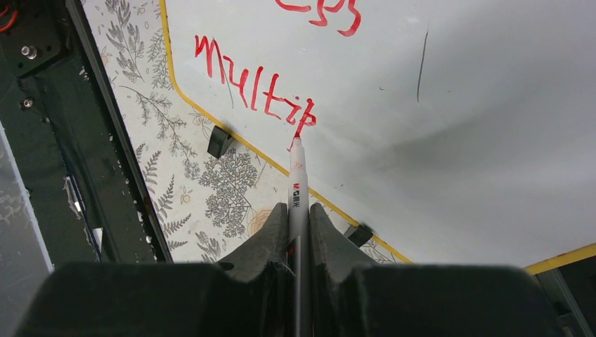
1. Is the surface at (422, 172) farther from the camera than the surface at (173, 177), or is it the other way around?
The surface at (173, 177).
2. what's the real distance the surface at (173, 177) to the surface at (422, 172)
23.8 cm.
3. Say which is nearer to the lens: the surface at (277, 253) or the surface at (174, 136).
The surface at (277, 253).
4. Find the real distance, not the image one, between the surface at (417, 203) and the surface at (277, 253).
13.9 cm.
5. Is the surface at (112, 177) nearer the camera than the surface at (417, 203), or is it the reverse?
The surface at (417, 203).
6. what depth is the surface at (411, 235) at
22.0 cm.
